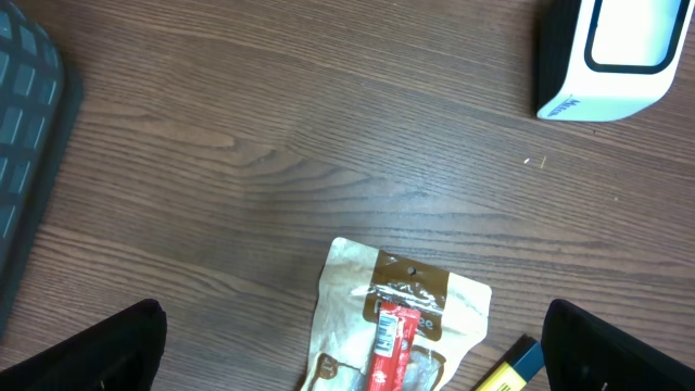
Input: For the snack bag @ (370, 277), what's the left/right correction for the gripper in centimetres? Number only. Positive means right.
Output: 1.9
Input: For the fingertips to meet the highlighter, what sideways, vertical and forward/back shift is required in centimetres? Number only. Use signs: + is right and up and forward.
Output: 15.0, -20.5, 14.2
Input: How far must the end effector move forward until its tips are level with the snack bag @ (370, 277) in centimetres? Number only.
Output: 18.1
